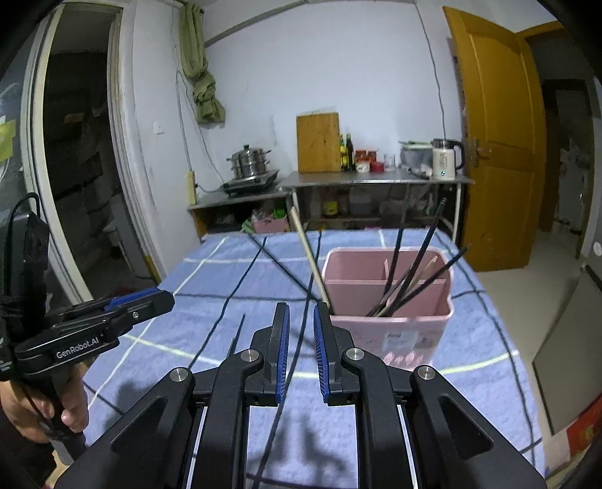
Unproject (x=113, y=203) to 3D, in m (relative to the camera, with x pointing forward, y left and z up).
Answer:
(1.517, 1.622, 0.433)

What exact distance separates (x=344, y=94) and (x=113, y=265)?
3222mm

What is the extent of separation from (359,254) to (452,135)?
170.7cm

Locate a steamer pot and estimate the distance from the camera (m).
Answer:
(250, 160), 1.395 m

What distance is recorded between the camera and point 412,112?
4.236ft

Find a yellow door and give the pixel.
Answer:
(497,143)

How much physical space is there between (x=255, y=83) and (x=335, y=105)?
64.0cm

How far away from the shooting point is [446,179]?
1064mm

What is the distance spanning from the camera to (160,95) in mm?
1033

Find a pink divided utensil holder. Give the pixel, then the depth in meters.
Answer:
[391, 324], 0.216 meters

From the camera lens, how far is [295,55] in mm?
1241

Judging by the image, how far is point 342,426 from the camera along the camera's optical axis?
0.21m

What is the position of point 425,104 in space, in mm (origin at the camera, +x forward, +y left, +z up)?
(1233, -917, 1072)

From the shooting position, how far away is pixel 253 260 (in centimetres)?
59.1

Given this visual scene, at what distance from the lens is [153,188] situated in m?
1.14

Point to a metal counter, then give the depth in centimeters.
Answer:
(376, 179), 122.3 centimeters

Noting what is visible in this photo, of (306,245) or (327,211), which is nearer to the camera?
(306,245)

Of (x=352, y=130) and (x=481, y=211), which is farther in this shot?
(x=352, y=130)

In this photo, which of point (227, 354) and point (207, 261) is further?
point (207, 261)

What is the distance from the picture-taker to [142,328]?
392 mm

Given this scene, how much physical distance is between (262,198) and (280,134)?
627 mm
